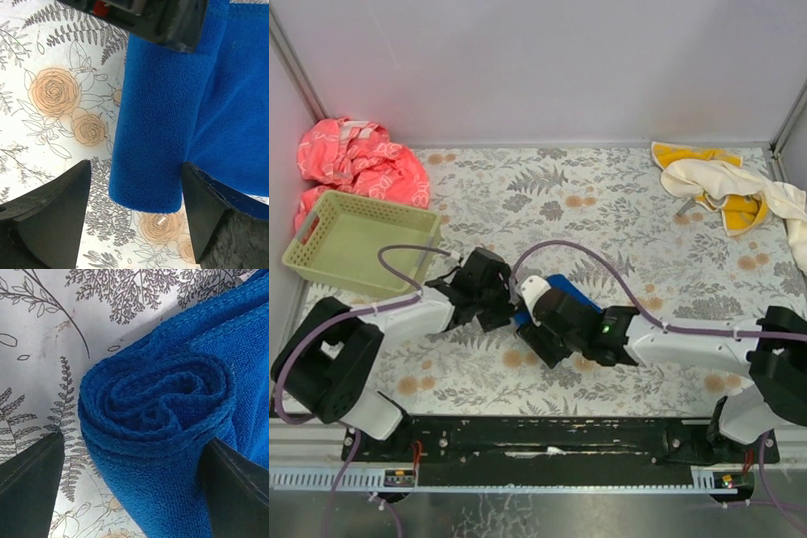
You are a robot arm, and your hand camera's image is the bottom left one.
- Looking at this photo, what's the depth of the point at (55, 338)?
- 0.128 metres
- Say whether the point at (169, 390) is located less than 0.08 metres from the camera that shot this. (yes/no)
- No
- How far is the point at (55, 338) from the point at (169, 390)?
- 0.049 metres
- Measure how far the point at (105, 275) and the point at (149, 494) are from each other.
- 0.086 metres
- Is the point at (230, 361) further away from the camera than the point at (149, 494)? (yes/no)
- Yes
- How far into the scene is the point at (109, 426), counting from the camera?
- 0.127 metres
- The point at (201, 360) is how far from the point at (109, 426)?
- 0.048 metres
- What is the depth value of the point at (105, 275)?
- 0.126 metres
